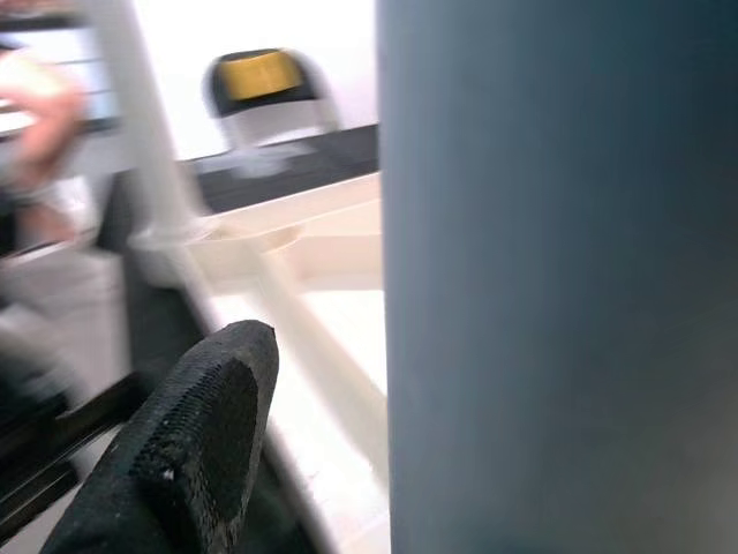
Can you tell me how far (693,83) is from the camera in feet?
0.139

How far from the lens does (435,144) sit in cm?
6.2

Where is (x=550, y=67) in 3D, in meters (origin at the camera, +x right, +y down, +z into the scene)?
(0.019, -0.021, 0.048)

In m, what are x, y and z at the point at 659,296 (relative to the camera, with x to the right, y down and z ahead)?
(0.030, 0.003, 0.049)

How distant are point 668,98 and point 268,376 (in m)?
0.075

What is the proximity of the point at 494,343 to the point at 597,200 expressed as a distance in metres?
0.021

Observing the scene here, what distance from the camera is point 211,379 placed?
0.075m

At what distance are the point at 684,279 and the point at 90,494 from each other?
0.248 feet

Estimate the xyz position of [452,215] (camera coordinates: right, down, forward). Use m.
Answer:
(0.011, -0.007, 0.060)

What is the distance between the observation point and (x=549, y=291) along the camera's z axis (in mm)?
53

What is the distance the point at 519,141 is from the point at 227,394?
5.8 cm

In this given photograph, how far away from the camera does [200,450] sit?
0.066m

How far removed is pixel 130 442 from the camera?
2.55 inches

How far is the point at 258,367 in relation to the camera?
0.282 ft

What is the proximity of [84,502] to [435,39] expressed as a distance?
0.244ft

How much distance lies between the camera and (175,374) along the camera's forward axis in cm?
7.8

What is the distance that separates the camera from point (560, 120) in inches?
1.90
